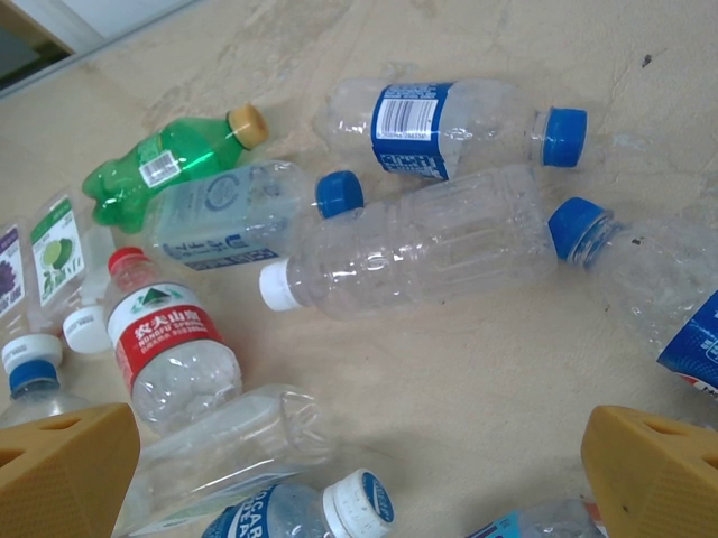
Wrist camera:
(1) How far away from the viewer does the blue-labelled bottle at pixel (654, 266) sit? Tell me briefly.
Solution: Around 0.175 meters.
(2) Distance of the white cap at pixel (275, 290) relative to the yellow cap at pixel (248, 123)? Tell me briefly.
Solution: About 0.143 meters apart.
(3) What's the straight distance from the blue-labelled bottle at pixel (654, 266) over to the green bottle at pixel (195, 148)? Answer in a sentence.
Solution: It's about 0.299 meters.
